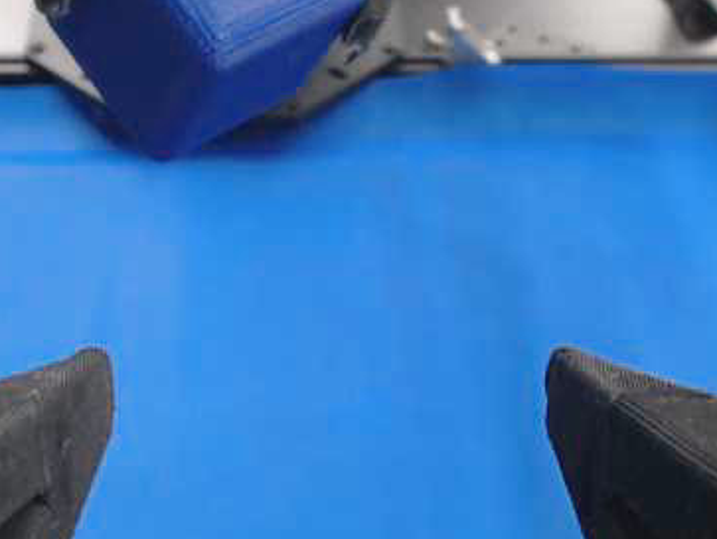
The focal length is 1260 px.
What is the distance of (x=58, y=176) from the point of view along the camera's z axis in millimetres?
610

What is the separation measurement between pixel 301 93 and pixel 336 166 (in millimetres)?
43

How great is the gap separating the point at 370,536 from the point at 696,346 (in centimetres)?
17.9

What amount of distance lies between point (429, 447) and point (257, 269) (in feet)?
0.405

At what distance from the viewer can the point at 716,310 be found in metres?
0.573

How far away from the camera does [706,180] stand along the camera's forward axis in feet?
2.103

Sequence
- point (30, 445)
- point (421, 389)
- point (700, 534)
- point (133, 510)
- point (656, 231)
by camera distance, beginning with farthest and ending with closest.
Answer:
point (656, 231) > point (421, 389) > point (133, 510) > point (30, 445) > point (700, 534)

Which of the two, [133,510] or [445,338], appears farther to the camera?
[445,338]

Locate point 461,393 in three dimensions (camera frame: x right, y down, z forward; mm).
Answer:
(43, 52, 527)

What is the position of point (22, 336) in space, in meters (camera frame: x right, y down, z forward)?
(-0.144, 0.029, 0.534)

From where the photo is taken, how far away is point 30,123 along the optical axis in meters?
0.633

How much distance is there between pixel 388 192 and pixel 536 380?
0.132m

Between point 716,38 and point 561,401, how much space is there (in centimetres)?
62.9

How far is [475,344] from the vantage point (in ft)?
1.799

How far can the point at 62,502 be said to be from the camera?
147 millimetres

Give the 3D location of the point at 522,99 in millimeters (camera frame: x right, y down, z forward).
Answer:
(85, -88, 660)

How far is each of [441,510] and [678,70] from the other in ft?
0.975

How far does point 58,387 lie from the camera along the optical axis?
0.144 m

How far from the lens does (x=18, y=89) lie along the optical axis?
0.649 metres

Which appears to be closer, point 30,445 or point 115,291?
point 30,445

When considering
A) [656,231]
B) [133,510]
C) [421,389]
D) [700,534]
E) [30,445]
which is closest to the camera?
[700,534]

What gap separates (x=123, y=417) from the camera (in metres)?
0.506

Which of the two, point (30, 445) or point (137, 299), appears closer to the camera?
point (30, 445)
